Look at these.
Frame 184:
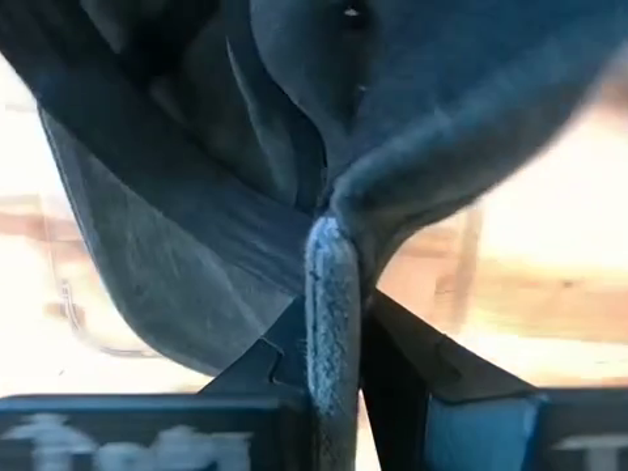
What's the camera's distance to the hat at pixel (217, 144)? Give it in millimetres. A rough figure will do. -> 185 mm
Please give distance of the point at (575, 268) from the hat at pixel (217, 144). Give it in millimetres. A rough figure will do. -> 190 mm
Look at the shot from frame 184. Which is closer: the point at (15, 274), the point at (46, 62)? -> the point at (46, 62)
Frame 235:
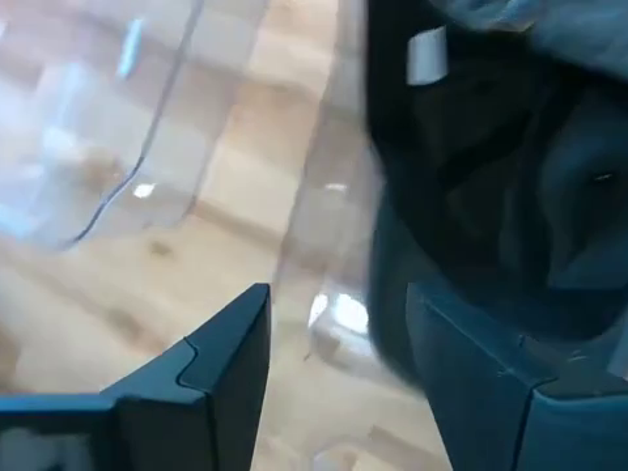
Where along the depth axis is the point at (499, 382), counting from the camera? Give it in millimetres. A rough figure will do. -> 67 mm
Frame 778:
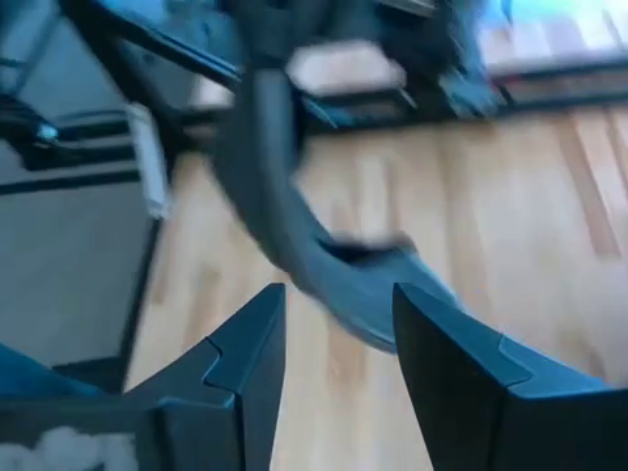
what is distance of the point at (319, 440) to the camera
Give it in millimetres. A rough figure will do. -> 413 mm
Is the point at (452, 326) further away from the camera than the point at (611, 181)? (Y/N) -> N
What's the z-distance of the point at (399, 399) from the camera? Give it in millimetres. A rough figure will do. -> 416 mm
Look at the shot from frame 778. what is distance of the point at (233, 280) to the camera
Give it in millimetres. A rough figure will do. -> 517 mm
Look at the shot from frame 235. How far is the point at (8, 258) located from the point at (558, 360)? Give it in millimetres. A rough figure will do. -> 422 mm
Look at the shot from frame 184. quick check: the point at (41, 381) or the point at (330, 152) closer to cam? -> the point at (330, 152)
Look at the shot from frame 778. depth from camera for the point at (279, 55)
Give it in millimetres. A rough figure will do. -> 190 mm
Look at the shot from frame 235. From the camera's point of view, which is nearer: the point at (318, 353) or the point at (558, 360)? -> the point at (558, 360)
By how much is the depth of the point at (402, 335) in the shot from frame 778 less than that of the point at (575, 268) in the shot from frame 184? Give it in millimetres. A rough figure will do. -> 124 mm
